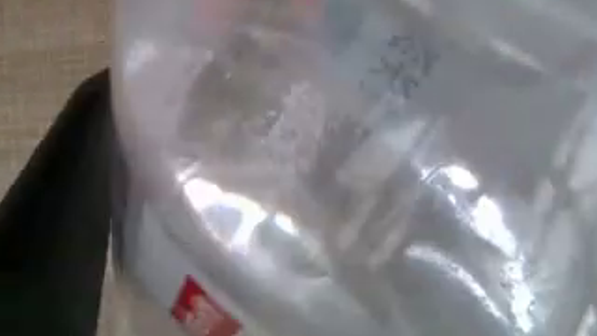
Q: How far away does the spot at (19, 17) sit from the point where this was shot? (in cm)
A: Approx. 18.7 centimetres
Q: In the actual world, the spot at (0, 126) is how far from the spot at (56, 77)? (in cm)
A: Approx. 2.3 centimetres
Q: How far would I have to move to get from the spot at (60, 0) to the spot at (19, 17) in a straight line? (in cm)
A: Approx. 1.5 centimetres
Q: How far is the spot at (0, 126) from where the picture was taken? (in cm)
A: Approx. 17.3 centimetres
Q: From where this photo was taken, how far away is the spot at (56, 77)? (in cm)
A: Approx. 18.3 centimetres
Q: Checking: how far is the spot at (60, 0) from my camera right now? (in cm)
A: Approx. 19.3 centimetres
